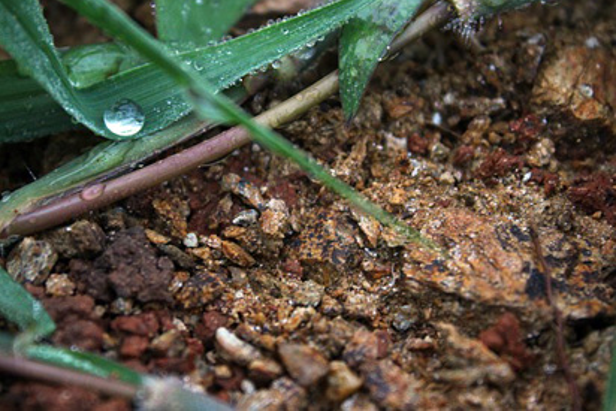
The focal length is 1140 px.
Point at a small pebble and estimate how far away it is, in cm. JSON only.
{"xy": [32, 260], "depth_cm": 11.1}
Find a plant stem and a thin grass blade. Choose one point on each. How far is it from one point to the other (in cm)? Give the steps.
Plant stem: at (169, 165), depth: about 11.7 cm
Thin grass blade: at (223, 60), depth: about 11.8 cm
Gap in the image plane: about 1.2 cm
Depth gap = 11.8 - 11.7 = 0.1 cm
Total distance = sqrt(gap in the image plane^2 + depth gap^2) = sqrt(1.2^2 + 0.1^2) = 1.2 cm
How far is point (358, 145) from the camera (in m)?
0.13
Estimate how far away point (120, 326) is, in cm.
10.7
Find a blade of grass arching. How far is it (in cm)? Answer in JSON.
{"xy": [229, 108], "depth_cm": 9.7}
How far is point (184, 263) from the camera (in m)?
0.11
